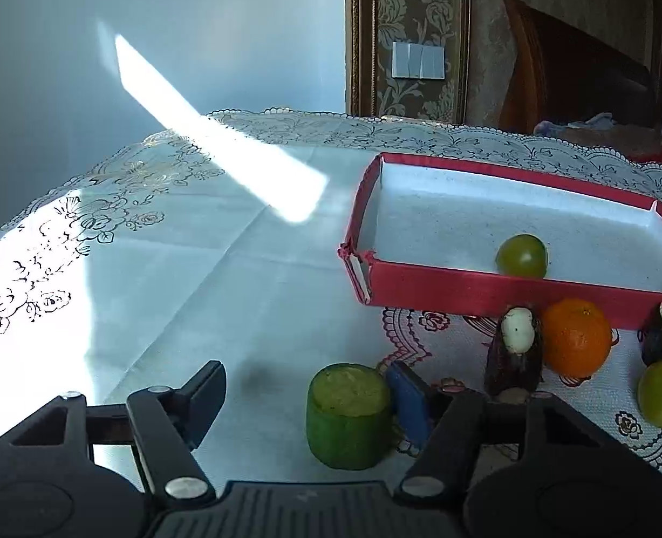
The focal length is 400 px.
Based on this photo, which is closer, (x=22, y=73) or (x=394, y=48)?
(x=22, y=73)

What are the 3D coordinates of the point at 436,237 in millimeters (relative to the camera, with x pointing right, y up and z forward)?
(80, 23, 297)

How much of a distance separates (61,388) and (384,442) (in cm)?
15.2

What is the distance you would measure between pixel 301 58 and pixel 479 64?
0.60 meters

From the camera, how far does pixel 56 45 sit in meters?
0.55

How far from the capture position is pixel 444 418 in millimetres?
87

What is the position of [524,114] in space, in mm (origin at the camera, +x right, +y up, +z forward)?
(622, 490, 1119)

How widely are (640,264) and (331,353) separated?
0.28 m

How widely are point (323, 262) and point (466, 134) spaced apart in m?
0.45

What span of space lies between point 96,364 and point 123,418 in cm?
10.9

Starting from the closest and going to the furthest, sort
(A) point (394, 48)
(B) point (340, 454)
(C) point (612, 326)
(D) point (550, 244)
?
(B) point (340, 454) → (C) point (612, 326) → (D) point (550, 244) → (A) point (394, 48)

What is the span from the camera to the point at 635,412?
0.510 ft

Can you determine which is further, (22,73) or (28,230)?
(22,73)

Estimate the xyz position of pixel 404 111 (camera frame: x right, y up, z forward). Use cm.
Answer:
(18.7, 39.3, 94.9)

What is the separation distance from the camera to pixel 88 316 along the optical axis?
8.13 inches

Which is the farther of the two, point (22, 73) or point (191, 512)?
point (22, 73)

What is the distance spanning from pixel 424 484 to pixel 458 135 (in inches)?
23.80

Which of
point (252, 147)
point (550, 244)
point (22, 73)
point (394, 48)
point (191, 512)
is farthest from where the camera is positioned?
point (394, 48)

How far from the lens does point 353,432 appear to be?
13.3 centimetres

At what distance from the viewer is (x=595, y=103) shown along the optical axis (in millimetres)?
1330

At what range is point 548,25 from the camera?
106.9 cm

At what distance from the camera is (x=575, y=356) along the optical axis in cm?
16.7

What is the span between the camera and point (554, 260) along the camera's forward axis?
27.3cm
